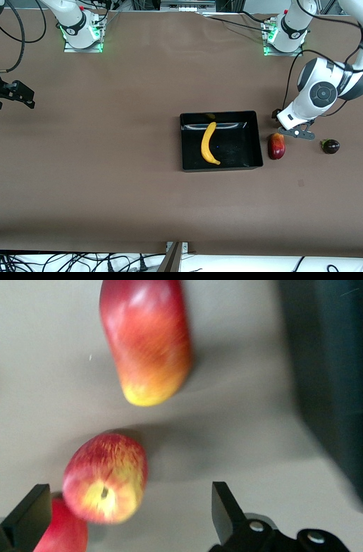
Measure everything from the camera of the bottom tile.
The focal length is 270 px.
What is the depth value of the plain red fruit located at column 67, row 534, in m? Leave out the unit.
0.26
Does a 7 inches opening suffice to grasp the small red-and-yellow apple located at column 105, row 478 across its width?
Yes.
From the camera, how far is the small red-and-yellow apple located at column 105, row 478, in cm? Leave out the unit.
21
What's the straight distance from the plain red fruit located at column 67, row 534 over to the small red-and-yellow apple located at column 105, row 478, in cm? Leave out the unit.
9
